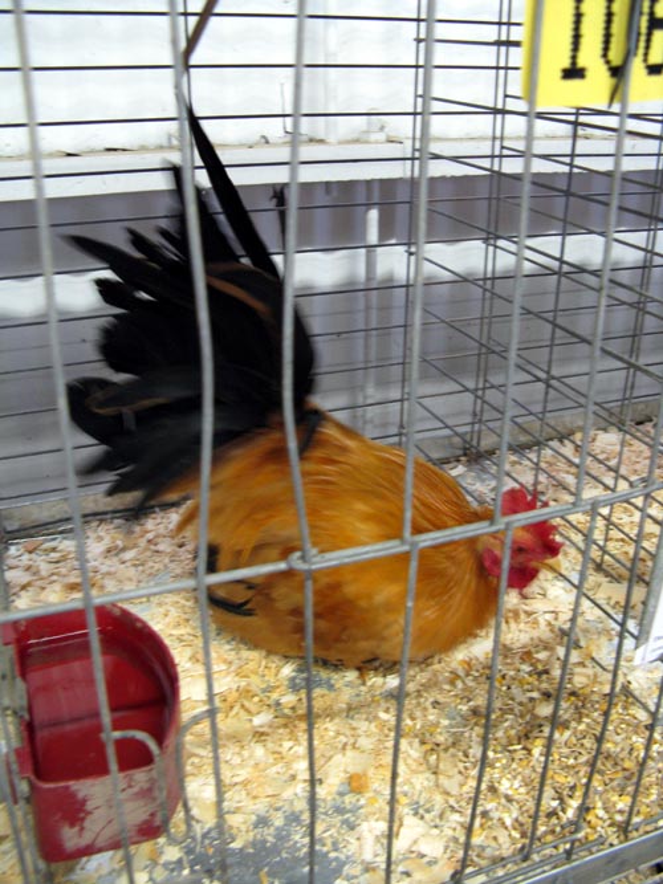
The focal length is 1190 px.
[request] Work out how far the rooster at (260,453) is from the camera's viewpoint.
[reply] It's 698 millimeters away.
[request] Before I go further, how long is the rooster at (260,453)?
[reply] It measures roughly 310 millimeters.
